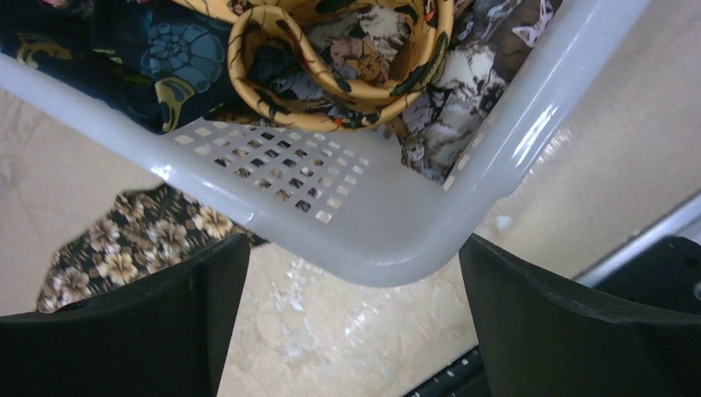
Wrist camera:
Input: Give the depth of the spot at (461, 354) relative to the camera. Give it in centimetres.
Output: about 26.8 cm
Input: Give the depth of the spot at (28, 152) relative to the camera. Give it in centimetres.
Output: about 28.4 cm
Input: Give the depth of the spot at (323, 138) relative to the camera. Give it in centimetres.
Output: about 18.5 cm
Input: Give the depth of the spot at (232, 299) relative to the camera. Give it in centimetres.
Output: about 13.1 cm
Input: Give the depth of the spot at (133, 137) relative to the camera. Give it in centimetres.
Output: about 14.3 cm
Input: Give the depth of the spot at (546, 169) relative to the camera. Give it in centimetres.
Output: about 22.5 cm
